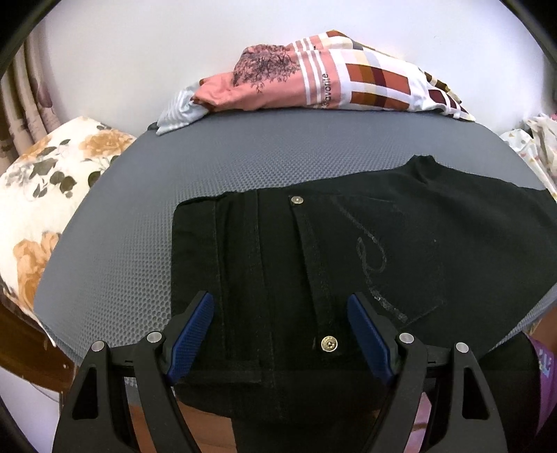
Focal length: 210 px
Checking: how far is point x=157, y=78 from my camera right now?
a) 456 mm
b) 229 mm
a
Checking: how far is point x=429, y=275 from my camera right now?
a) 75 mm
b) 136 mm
b
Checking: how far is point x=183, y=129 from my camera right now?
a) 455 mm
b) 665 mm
a
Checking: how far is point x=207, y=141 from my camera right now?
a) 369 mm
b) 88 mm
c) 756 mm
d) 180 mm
a
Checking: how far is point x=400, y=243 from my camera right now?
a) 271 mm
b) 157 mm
b
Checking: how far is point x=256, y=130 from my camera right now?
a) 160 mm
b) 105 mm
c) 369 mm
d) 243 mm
c
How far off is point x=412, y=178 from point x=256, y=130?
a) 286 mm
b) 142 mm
a
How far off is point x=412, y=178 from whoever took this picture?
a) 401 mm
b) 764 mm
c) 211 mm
c
